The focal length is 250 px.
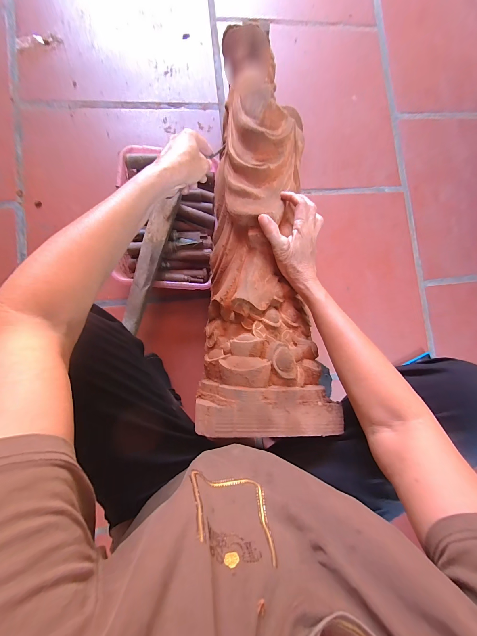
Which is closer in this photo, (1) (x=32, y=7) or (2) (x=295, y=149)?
(2) (x=295, y=149)

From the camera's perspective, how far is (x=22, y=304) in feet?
0.674

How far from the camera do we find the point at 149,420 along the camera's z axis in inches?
13.28

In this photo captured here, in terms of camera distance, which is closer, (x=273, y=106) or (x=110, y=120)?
(x=273, y=106)

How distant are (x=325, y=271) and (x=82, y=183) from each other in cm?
67.6

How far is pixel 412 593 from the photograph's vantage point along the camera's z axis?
170 millimetres

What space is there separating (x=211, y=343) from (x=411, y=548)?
0.334 meters

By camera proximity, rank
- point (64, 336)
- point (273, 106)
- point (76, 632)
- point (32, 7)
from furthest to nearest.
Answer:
point (32, 7) > point (273, 106) > point (64, 336) > point (76, 632)

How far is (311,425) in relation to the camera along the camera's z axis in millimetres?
365

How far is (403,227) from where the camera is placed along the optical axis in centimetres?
74.6

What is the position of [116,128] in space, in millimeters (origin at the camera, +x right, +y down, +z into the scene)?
(-319, -495, 664)

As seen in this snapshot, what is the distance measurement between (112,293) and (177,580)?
59.1 centimetres

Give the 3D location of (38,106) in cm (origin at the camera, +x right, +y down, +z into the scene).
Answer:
(-50.2, -53.1, 63.9)

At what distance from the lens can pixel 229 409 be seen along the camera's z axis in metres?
0.354

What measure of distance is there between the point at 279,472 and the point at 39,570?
0.794ft

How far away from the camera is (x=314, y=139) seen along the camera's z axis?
73.7 centimetres

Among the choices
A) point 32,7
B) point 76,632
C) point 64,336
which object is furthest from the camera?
point 32,7

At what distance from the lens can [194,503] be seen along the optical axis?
0.191 meters

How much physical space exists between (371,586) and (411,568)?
0.032m

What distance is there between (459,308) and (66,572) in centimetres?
100.0

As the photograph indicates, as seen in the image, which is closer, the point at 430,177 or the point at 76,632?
the point at 76,632

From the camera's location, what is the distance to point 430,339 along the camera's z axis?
0.717m

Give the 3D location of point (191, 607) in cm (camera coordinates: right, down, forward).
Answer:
(-2.5, 15.4, 13.6)
